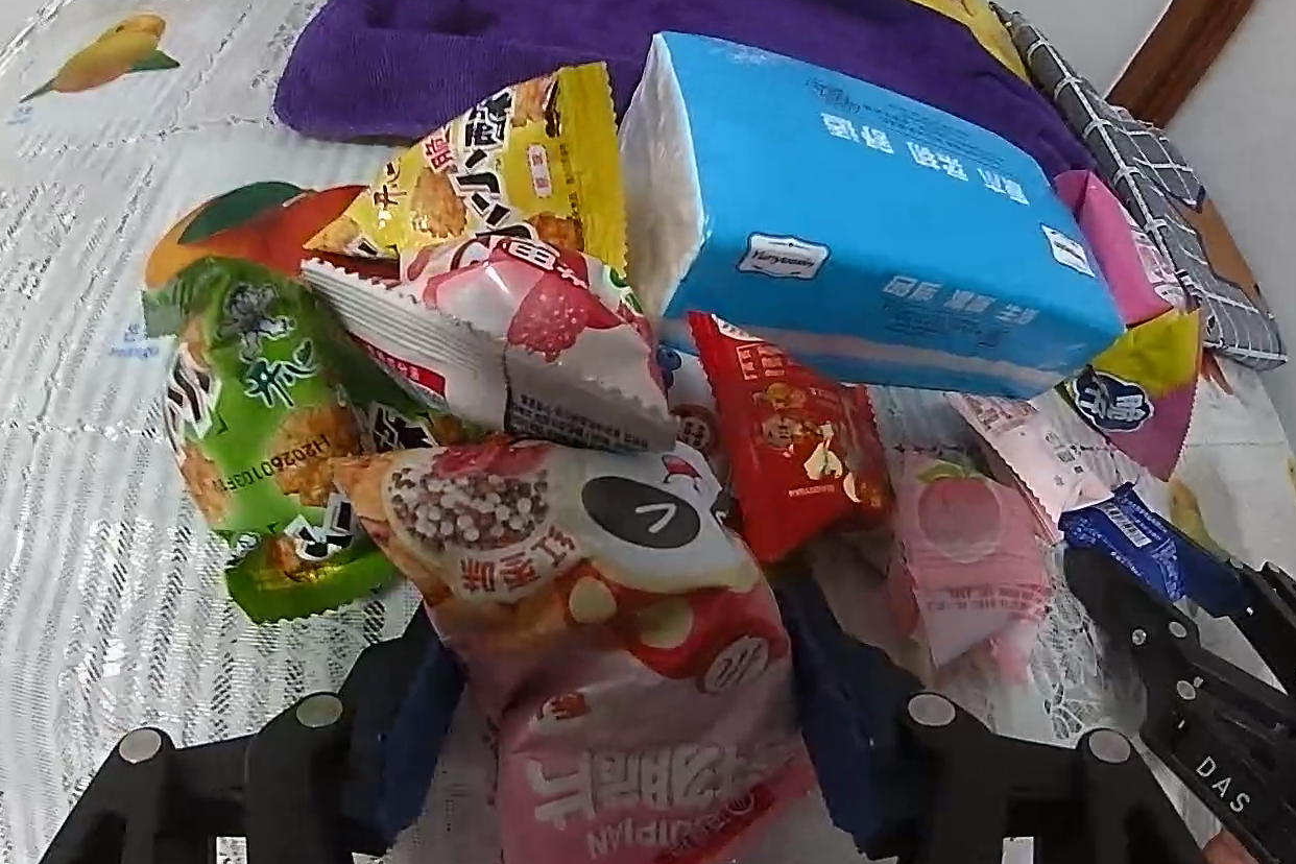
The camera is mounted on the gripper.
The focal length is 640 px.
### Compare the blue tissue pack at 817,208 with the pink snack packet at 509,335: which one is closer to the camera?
The pink snack packet is in front.

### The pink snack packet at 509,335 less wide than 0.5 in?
No.

